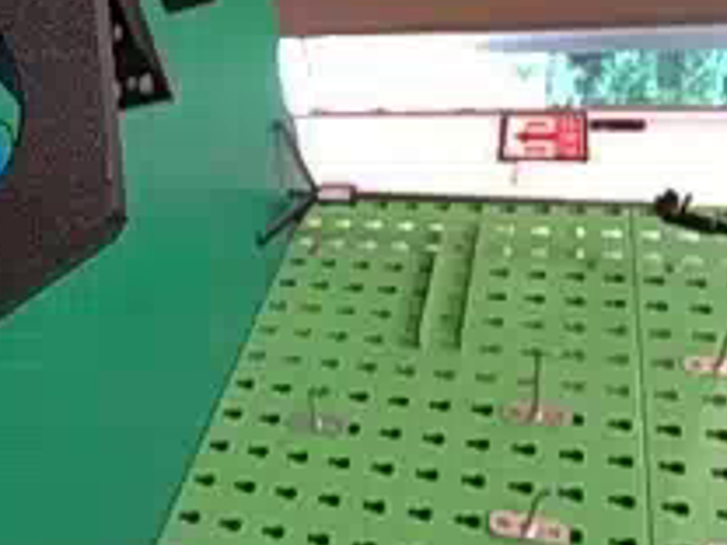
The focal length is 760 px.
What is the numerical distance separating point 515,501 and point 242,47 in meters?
0.640

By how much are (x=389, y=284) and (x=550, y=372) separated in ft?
0.864

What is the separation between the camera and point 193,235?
2.796 ft

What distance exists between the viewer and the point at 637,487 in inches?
31.85

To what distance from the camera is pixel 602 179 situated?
4.895 feet

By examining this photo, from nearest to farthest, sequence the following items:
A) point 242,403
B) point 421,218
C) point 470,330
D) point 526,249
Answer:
point 242,403, point 470,330, point 526,249, point 421,218

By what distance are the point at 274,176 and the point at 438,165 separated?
0.580 m

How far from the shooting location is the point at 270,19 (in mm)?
1066

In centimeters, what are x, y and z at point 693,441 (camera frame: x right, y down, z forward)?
(35.2, 18.3, 84.6)

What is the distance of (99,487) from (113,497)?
3.0 cm

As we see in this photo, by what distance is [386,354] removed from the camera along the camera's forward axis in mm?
986

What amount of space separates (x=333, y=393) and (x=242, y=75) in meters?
0.429

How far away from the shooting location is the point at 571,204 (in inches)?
46.68

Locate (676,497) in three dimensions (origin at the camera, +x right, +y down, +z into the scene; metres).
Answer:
(0.315, 0.230, 0.796)

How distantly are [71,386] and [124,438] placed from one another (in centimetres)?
11.2

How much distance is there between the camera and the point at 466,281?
42.51 inches

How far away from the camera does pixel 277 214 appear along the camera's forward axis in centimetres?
113.3

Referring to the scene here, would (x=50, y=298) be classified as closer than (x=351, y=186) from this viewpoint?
Yes

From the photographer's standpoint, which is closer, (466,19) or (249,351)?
(249,351)

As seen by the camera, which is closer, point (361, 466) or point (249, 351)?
point (361, 466)

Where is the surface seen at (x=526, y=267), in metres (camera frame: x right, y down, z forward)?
(0.223, -0.006, 1.087)

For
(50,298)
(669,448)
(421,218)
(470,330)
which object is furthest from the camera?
(421,218)

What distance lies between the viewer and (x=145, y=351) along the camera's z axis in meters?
0.753
